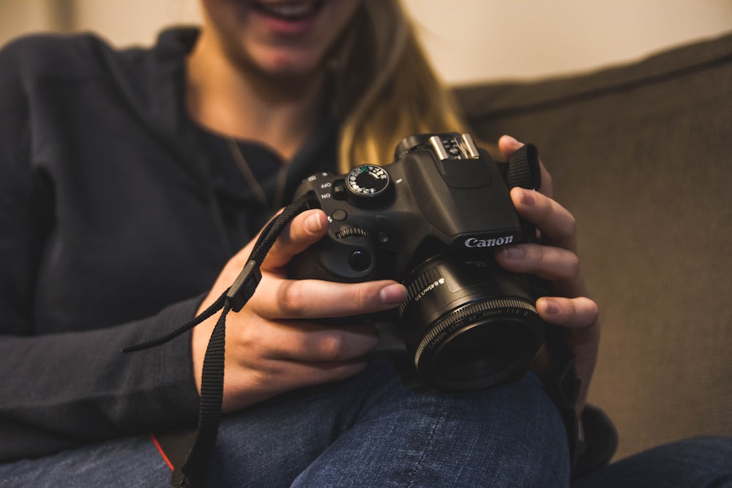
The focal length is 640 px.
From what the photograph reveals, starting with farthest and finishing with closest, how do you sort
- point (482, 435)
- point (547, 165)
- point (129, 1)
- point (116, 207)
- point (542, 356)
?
point (129, 1) > point (547, 165) > point (116, 207) > point (542, 356) > point (482, 435)

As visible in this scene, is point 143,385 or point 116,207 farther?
point 116,207

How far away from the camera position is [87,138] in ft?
2.28

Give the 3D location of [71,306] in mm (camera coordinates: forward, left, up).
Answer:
(638, 293, -63)

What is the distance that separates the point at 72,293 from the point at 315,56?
38 cm

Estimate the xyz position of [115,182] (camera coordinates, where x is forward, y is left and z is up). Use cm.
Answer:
(68, 27, 7)

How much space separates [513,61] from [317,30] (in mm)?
441

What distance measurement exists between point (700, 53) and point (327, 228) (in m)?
0.53

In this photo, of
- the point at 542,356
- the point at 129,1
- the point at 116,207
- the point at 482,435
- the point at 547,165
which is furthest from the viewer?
the point at 129,1

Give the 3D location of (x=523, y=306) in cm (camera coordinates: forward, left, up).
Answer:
(41, -10, -4)

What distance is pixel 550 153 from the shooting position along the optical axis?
2.61 feet

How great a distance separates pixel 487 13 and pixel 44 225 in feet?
2.49

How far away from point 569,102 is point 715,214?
231 mm

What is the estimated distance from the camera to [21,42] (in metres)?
0.74

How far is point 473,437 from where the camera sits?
16.6 inches

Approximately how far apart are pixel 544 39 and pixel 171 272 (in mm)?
706

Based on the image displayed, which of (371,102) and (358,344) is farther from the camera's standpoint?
(371,102)

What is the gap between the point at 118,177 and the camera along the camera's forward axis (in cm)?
69

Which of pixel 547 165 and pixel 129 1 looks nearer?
pixel 547 165

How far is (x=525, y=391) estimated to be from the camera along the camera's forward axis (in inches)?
18.4

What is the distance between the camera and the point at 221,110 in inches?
31.5

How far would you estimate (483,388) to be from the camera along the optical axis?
1.50 feet

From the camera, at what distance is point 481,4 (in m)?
1.07
